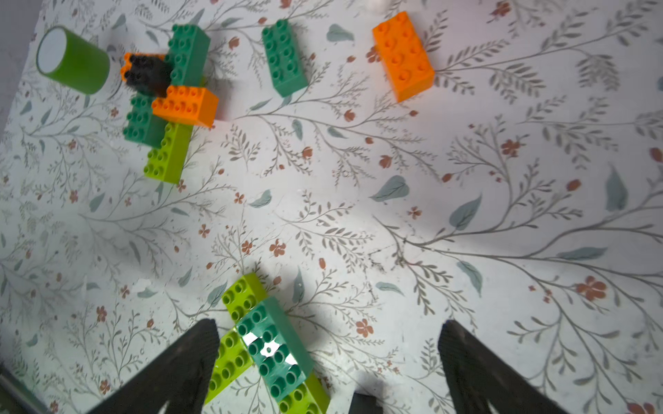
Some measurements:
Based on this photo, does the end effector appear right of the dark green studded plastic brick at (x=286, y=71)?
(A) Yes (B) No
A
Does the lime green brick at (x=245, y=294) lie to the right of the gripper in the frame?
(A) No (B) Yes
A
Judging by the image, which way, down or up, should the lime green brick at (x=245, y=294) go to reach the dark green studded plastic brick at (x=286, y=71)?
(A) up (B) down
A
